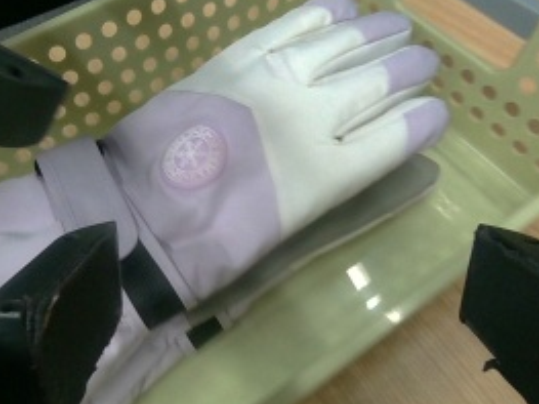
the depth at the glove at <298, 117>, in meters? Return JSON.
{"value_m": 0.191}
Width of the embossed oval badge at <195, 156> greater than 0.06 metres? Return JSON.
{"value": false}
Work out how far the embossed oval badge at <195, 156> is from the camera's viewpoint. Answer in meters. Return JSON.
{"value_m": 0.187}
